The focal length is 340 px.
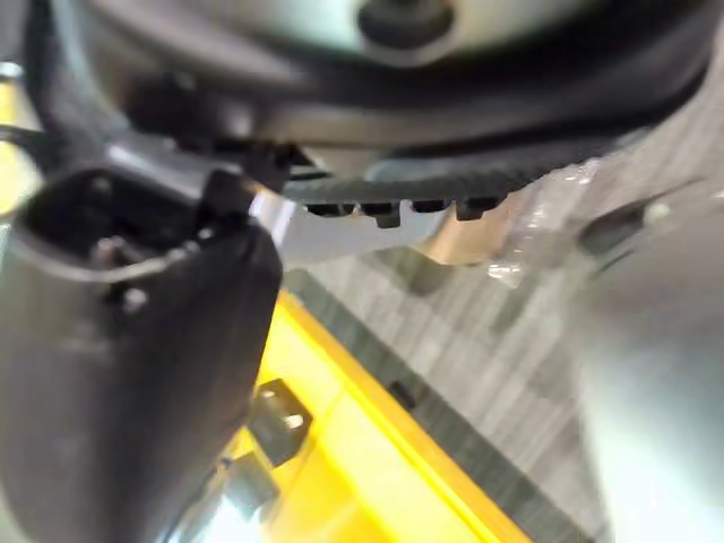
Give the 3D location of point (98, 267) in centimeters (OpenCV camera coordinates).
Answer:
(-3.4, -0.2, 4.4)

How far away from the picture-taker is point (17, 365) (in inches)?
1.84

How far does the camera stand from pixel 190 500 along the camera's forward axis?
0.063 meters

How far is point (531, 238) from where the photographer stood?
63.6 cm

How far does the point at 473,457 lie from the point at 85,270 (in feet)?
2.782

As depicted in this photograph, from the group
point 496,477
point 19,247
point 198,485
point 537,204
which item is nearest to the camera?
point 19,247

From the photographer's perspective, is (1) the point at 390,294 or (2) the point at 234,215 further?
(1) the point at 390,294

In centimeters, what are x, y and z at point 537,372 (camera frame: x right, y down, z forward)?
(31.3, 17.3, 65.7)

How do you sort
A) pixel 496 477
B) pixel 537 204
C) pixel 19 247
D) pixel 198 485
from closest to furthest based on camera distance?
pixel 19 247 < pixel 198 485 < pixel 537 204 < pixel 496 477

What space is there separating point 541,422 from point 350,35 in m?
0.761

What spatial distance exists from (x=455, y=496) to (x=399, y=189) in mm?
572

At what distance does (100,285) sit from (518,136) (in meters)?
0.064

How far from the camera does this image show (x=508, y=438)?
70.5 centimetres

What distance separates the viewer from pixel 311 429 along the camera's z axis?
0.709 meters

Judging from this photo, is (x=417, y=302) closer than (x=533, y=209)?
No

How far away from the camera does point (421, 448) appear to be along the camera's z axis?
55.6cm

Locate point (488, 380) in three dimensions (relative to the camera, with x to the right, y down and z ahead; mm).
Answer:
(240, 206, 717)

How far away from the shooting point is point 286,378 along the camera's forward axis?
28.21 inches

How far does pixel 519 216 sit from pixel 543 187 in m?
0.062

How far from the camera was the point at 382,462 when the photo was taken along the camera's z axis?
1.985ft

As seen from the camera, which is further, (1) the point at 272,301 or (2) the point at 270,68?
(1) the point at 272,301

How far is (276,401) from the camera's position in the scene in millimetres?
693

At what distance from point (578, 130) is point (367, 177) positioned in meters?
0.036
